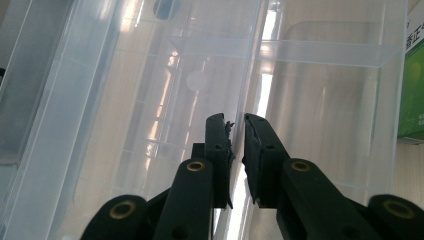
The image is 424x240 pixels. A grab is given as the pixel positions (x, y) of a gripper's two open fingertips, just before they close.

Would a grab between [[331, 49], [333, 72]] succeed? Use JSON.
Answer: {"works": false, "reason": "misses"}

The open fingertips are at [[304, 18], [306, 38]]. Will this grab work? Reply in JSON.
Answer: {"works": false, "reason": "misses"}

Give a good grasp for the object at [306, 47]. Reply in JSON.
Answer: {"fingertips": [[303, 57], [307, 33]]}

